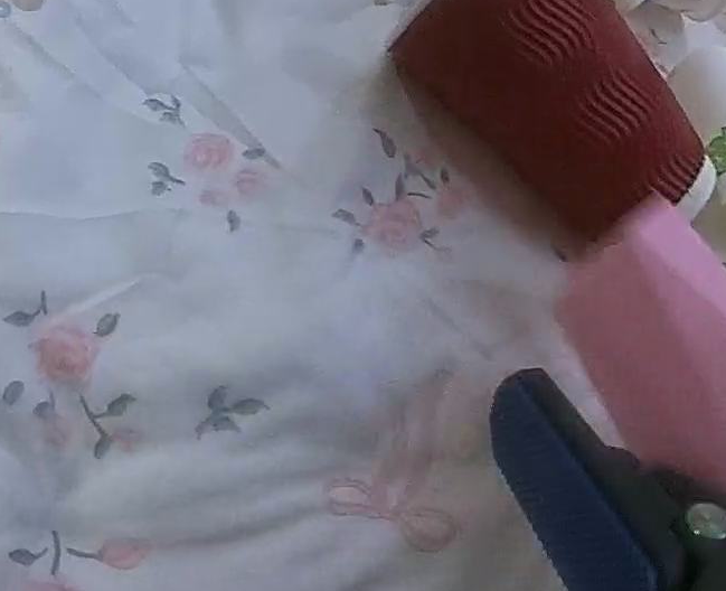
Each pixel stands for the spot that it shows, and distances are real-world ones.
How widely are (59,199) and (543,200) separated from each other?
18.8 centimetres

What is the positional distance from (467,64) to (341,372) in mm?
114

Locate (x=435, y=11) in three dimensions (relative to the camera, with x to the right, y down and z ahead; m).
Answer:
(0.028, -0.094, 0.220)

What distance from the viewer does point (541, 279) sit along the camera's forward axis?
0.891ft

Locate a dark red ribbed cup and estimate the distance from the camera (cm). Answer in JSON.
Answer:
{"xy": [552, 73], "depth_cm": 22.6}

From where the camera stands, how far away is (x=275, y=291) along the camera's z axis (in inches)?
9.14

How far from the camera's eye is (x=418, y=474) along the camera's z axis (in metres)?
0.234

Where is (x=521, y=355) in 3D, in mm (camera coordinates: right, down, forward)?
(61, 24, 260)

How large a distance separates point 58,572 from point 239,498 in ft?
0.201

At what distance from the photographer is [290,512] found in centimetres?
21.4

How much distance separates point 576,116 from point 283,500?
0.533ft

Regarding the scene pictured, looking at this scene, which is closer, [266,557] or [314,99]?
[266,557]

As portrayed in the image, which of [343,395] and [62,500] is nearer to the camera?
[62,500]

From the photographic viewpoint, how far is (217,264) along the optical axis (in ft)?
0.747

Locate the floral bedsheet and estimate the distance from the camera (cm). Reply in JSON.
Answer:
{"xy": [149, 129], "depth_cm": 23.0}

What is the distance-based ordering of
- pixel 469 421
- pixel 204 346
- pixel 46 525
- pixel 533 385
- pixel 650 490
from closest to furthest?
pixel 650 490 < pixel 533 385 < pixel 46 525 < pixel 204 346 < pixel 469 421

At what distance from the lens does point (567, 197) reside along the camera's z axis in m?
0.253

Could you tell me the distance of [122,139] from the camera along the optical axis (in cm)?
22.4

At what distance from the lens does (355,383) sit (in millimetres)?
234
